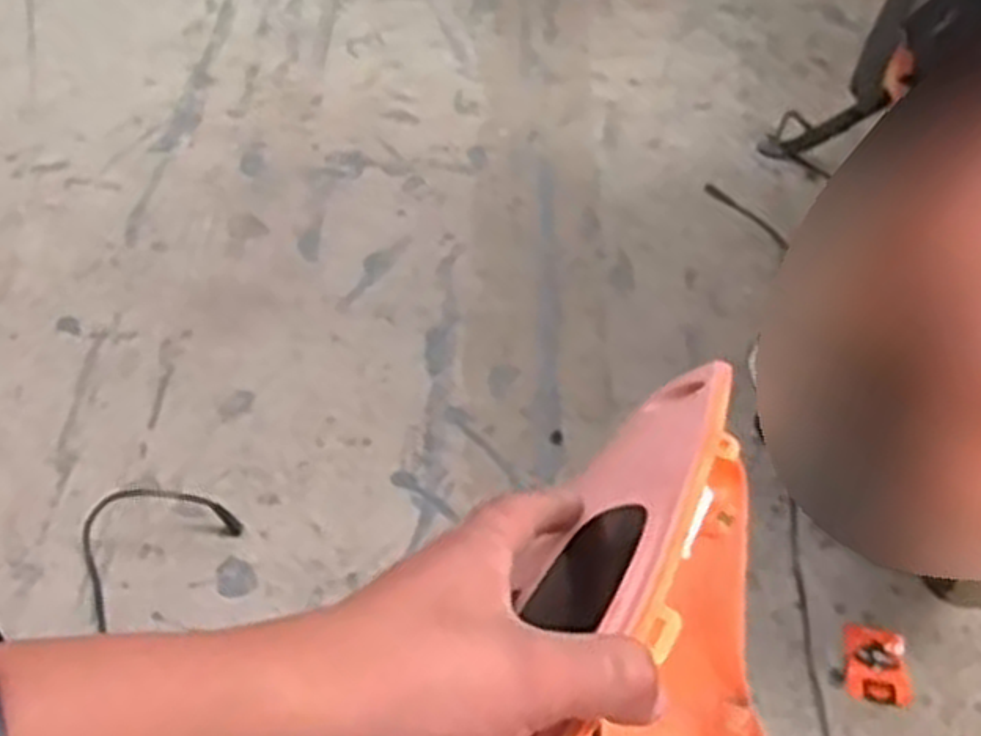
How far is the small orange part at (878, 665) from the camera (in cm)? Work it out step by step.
Edges: (878, 627), (878, 704)
Physical span ≈ 6.4 cm
Span in the image = 704 - 627 = 77 px
Focal length ≈ 1150 px
Distance = focal length × physical span / span in the image = 1150 × 6.4 / 77 = 95.6 cm
